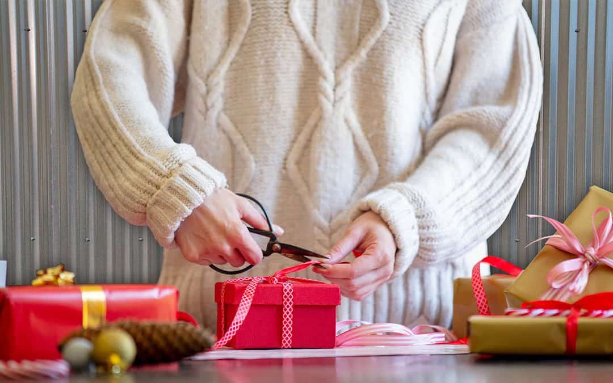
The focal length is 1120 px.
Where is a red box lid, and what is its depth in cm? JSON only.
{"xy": [276, 294], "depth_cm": 126.4}
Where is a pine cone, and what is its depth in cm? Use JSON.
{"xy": [156, 340], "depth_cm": 103.4}
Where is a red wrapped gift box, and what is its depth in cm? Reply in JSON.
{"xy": [271, 312], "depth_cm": 126.3}
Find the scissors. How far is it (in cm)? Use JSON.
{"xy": [273, 244], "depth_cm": 149.0}
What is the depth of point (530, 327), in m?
1.160
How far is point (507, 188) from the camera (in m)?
1.870
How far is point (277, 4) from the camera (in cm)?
185.7
